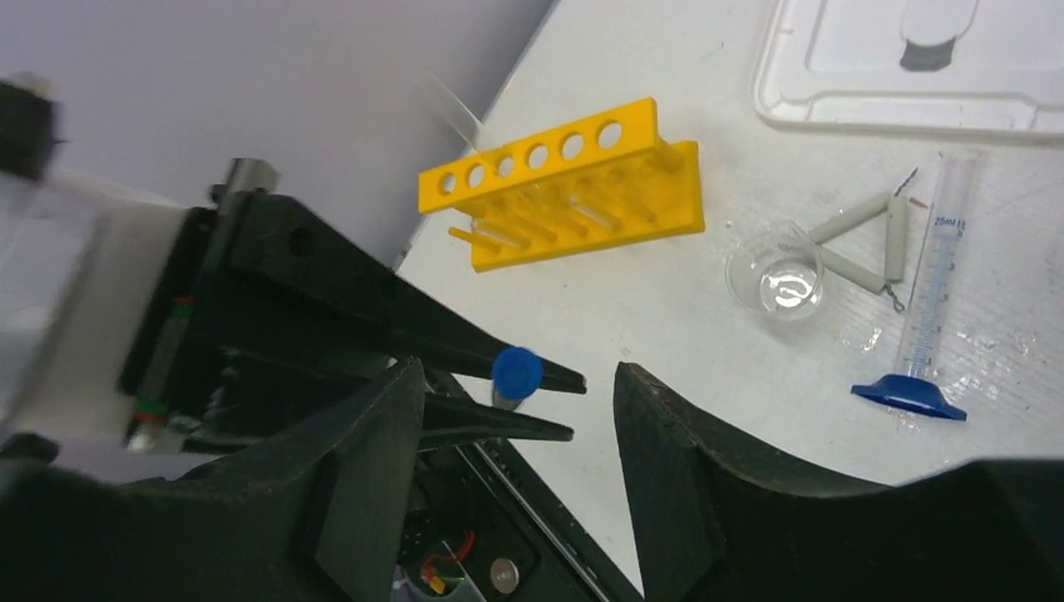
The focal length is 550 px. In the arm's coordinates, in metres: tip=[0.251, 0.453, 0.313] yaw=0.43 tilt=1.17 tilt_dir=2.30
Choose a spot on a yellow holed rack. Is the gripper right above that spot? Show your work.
Yellow holed rack: at (589, 187)
Going straight down, the gripper lands at: (517, 366)
Offset right in the picture ≈ -0.102 m (as if seen from straight overhead; perspective puts the point's pixel right of the landing spot)
Offset up in the picture ≈ 0.163 m
Picture right, in the arm's axes = (cos(yaw), sin(yaw)) = (cos(0.43), sin(0.43)) = (0.909, 0.417)
Picture up, in the arm's axes = (-sin(yaw), cos(yaw)) = (-0.417, 0.909)
Move = offset right × picture right + offset up × picture up = -0.102 × (0.909, 0.417) + 0.163 × (-0.417, 0.909) = (-0.161, 0.106) m
Goal = tip + move = (0.251, 0.453) + (-0.161, 0.106) = (0.090, 0.559) m
Length of the move = √((-0.161)² + 0.106²) = 0.193 m
Lined up (within 0.02 m)? 0.193 ≥ 0.02, so no
